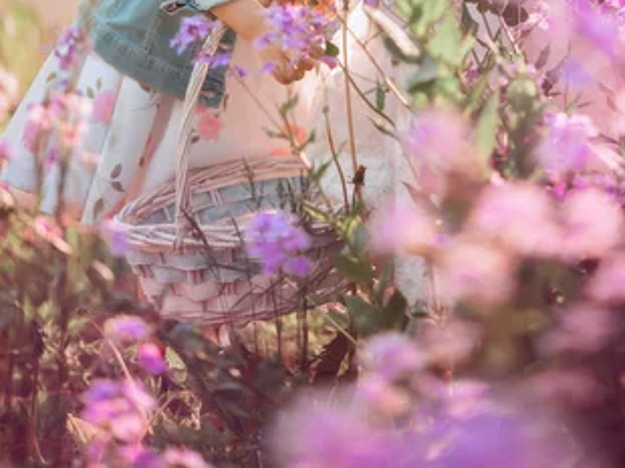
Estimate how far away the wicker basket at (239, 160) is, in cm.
441.2
